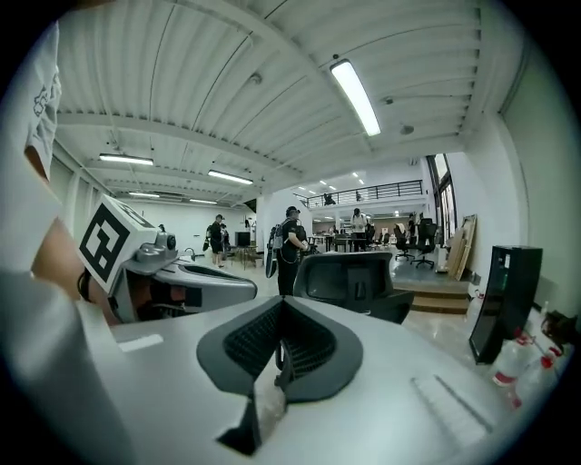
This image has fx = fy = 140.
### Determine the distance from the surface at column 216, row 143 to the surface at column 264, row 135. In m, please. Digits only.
0.91

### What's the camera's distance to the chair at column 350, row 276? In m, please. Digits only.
0.33

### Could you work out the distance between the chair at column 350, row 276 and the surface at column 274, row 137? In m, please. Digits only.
2.72

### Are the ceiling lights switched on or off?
They are switched on.

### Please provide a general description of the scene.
The wide-angle view shows a spacious indoor workspace with a pale, ribbed ceiling and a light-coloured work surface in the foreground. Dark gripper-like parts appear near the centre, and a device bearing a marker is visible at the left. Several people, office chairs and desks occupy the background, while a tall black object and plastic bottles stand at the right.

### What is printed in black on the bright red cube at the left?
The cube is white, not red; it bears a black square marker pattern.

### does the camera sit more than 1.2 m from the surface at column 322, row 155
Yes.

